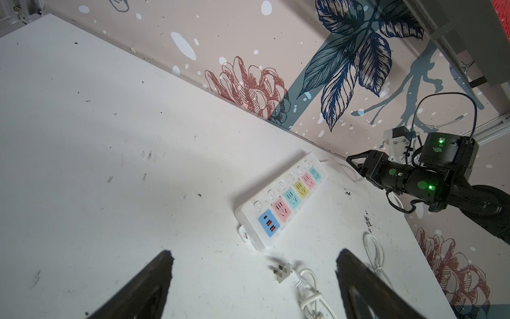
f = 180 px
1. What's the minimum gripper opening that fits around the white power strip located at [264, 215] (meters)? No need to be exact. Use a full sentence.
The real-world width of the white power strip located at [264, 215] is close to 0.08 m.
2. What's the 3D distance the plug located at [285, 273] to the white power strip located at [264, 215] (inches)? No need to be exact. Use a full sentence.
Measured point to point, the plug located at [285, 273] and the white power strip located at [264, 215] are 3 in apart.
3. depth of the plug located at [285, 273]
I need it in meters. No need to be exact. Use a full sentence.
The z-distance from the camera to the plug located at [285, 273] is 0.28 m.
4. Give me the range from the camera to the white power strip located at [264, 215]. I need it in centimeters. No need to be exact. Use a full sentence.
The camera is separated from the white power strip located at [264, 215] by 31 cm.
